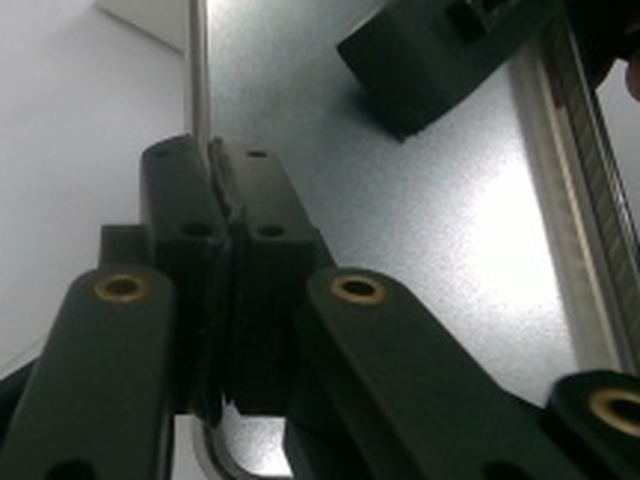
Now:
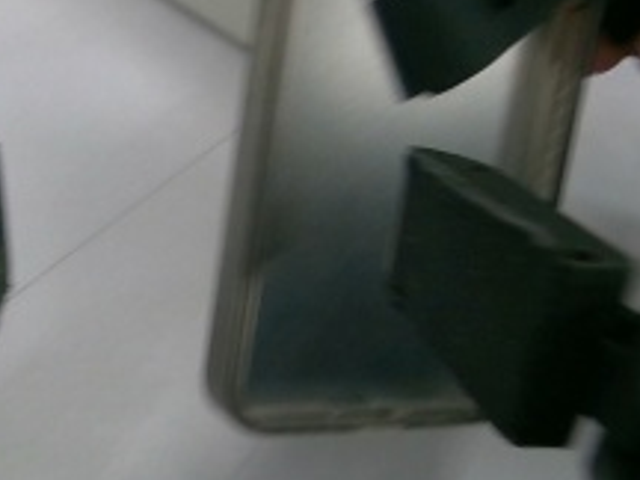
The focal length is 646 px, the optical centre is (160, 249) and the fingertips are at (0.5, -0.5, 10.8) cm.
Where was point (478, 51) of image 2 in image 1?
[452, 88]
